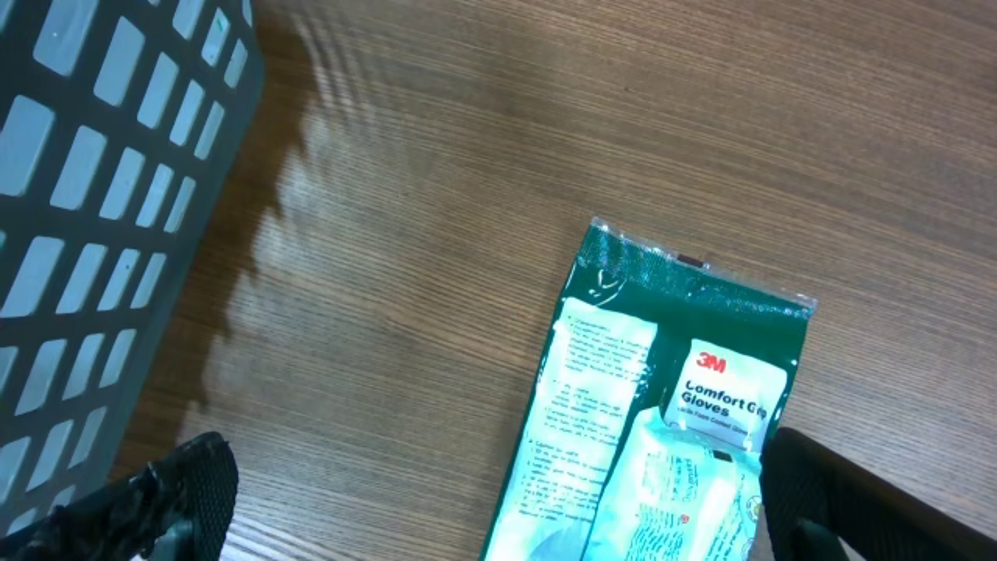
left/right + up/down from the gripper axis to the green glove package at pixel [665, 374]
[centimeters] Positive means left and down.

[-8.9, 9.2]

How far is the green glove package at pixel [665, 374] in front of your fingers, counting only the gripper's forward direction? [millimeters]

151

